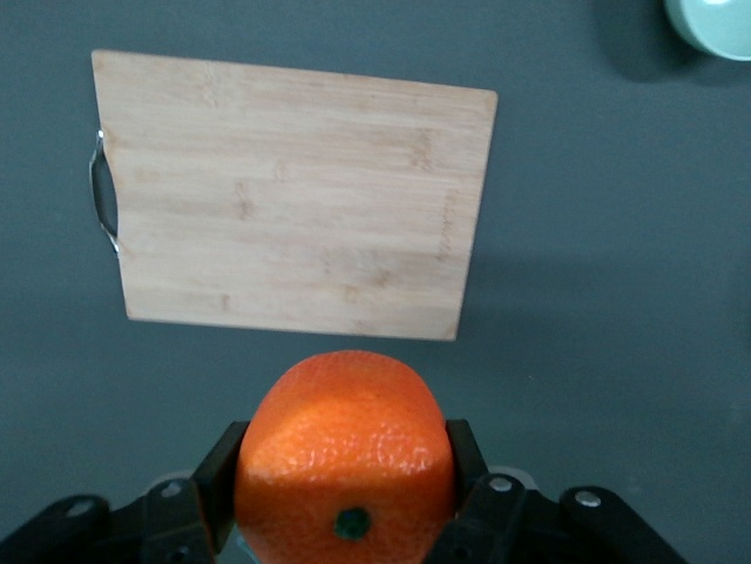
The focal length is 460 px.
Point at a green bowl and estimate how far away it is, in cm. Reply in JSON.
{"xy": [714, 25], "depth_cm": 36.2}
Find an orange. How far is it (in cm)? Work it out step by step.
Location: (343, 456)
Endpoints: (238, 457), (452, 457)
Size in pixels = 452 - 238 = 214 px
Actual size ≈ 6.1 cm
Depth = focal length * actual size / size in pixels = 460 * 6.1 / 214 = 13.1 cm
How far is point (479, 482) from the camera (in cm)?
11.4
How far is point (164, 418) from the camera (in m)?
0.509
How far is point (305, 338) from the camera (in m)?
0.476
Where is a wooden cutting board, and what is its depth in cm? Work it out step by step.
Location: (293, 195)
Endpoints: (114, 184), (476, 220)
Size in pixels = sqrt((476 - 114)^2 + (220 - 184)^2) = 364 px
Actual size ≈ 32.6 cm
Depth = focal length * actual size / size in pixels = 460 * 32.6 / 364 = 41.2 cm
